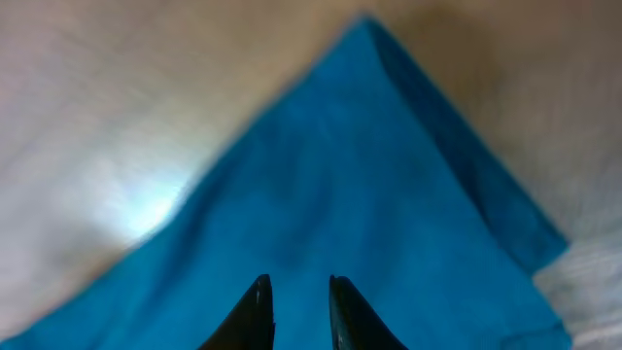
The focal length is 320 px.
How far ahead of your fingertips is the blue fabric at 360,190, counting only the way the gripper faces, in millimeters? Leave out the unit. 72
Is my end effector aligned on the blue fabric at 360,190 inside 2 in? yes
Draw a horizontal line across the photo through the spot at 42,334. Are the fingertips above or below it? above
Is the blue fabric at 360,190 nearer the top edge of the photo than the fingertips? yes
